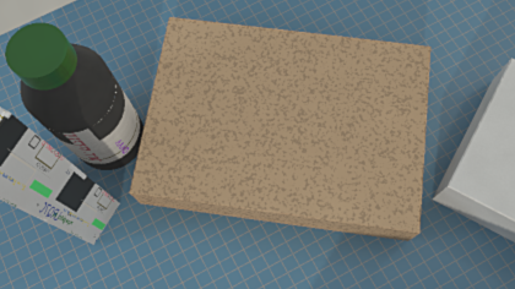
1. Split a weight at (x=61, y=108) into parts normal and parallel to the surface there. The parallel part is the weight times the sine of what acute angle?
64°
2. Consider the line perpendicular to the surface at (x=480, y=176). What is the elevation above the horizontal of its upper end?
90°
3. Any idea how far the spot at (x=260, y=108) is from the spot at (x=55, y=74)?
12.9cm
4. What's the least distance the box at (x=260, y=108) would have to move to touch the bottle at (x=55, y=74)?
0.7cm
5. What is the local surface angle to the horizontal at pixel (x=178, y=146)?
0°
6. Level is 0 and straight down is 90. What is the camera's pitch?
70°
